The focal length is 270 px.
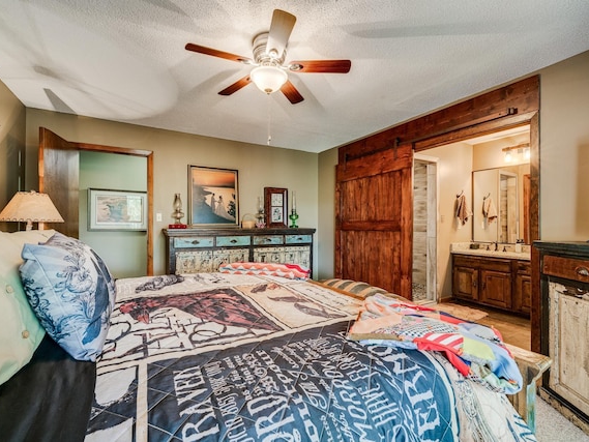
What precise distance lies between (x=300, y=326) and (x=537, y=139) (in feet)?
8.39

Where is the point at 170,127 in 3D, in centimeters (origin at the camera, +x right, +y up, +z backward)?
(-168, 125, -358)

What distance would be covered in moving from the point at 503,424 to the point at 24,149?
4.32 m

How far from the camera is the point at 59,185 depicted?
9.30 feet

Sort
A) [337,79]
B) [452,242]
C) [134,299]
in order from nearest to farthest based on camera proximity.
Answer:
1. [134,299]
2. [337,79]
3. [452,242]

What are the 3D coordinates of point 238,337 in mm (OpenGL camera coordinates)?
(-223, -461, -1059)

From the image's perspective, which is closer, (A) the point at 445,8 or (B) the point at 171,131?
(A) the point at 445,8

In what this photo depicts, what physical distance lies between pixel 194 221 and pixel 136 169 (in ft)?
5.05

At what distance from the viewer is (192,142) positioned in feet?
12.6

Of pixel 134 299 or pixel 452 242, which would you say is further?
pixel 452 242

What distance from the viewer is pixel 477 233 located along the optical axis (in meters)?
4.47

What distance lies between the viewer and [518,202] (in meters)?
4.01

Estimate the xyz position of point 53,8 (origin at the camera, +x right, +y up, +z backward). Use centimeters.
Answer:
(-143, 125, -154)

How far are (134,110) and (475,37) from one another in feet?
10.6

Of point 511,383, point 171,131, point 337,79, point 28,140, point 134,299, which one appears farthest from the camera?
point 171,131

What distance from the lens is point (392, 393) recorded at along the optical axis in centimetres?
82

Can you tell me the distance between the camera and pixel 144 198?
4397mm

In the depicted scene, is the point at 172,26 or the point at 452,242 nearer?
the point at 172,26

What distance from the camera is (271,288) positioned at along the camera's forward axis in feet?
5.98

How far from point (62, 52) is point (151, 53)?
0.65 metres

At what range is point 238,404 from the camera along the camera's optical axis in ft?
2.22

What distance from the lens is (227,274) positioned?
223 cm

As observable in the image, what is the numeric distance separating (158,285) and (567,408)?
2.73 metres
